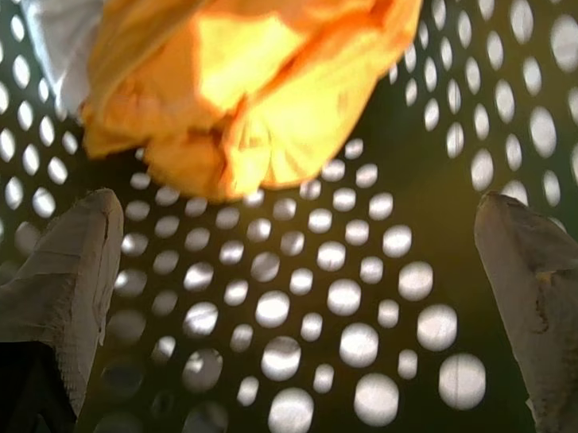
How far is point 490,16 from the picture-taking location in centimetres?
25.6

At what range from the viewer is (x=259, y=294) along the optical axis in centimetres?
27.0

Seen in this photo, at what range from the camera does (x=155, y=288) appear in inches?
10.65

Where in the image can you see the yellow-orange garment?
(256, 69)

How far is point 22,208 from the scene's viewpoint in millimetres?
239
